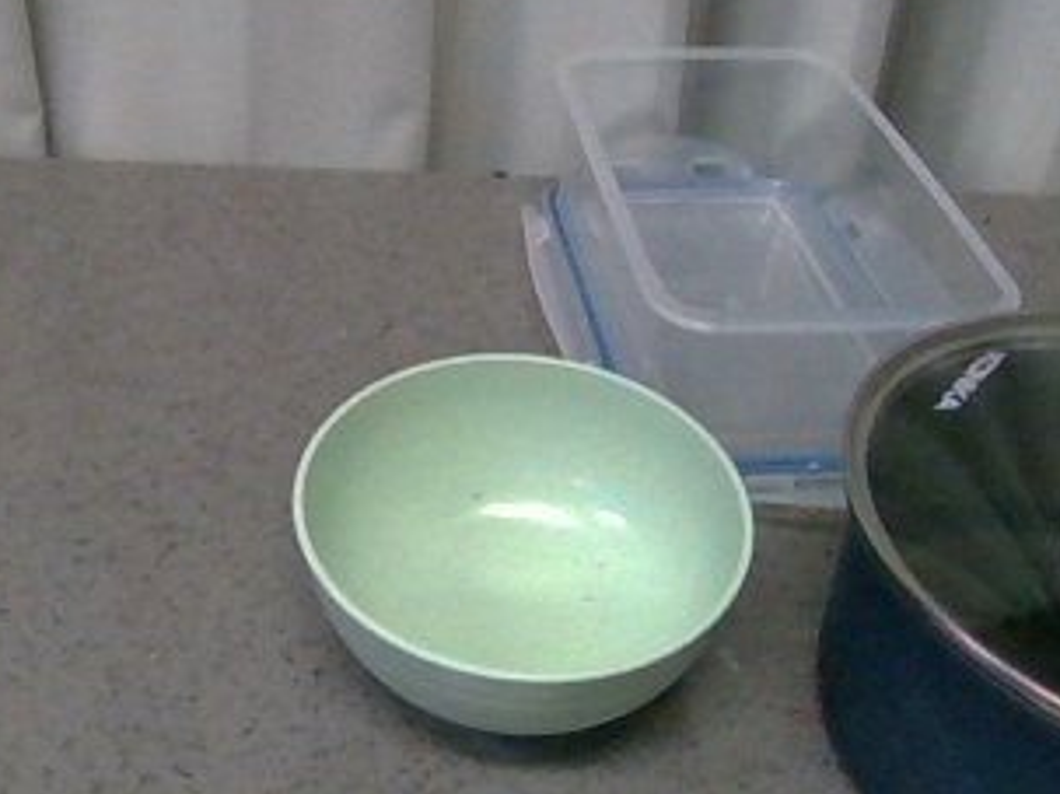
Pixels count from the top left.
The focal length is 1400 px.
- Tell me how wide the green bowl seen at (523,529) is.
- 13.1cm
